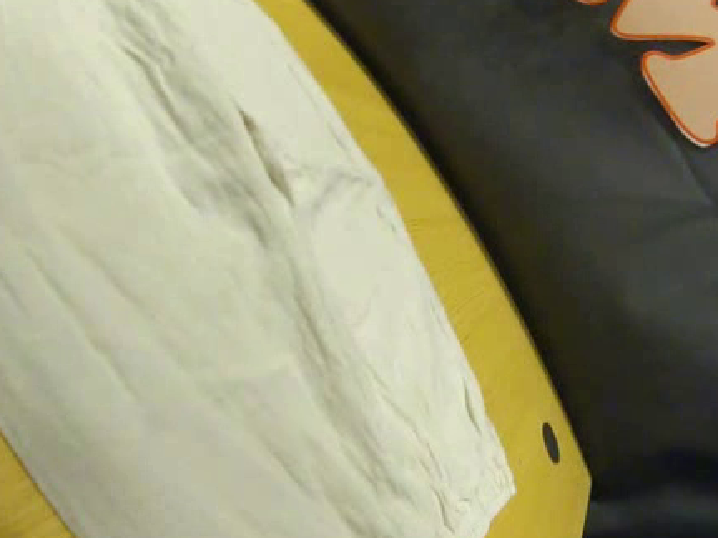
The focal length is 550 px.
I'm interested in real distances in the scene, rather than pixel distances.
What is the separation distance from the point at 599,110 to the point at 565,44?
112 millimetres

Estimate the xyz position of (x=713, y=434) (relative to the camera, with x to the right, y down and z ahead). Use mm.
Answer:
(546, 242, 647)

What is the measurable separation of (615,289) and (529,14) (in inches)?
17.46

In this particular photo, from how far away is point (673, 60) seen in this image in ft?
1.901

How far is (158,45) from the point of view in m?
0.298

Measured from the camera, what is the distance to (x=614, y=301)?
68.3 cm

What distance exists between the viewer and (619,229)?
66.7cm

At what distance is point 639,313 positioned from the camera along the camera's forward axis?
0.670 metres

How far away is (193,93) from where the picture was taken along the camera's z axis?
293mm

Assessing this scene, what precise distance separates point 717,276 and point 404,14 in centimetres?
59.5

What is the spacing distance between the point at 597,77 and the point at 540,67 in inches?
3.09

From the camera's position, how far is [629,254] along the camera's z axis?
666mm

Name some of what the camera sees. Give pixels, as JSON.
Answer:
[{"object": "trousers", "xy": [165, 264]}]

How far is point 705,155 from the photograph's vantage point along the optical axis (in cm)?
60.0

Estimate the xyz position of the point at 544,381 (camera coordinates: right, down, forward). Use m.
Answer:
(0.266, 0.169, 0.715)

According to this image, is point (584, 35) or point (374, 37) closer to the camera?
point (584, 35)
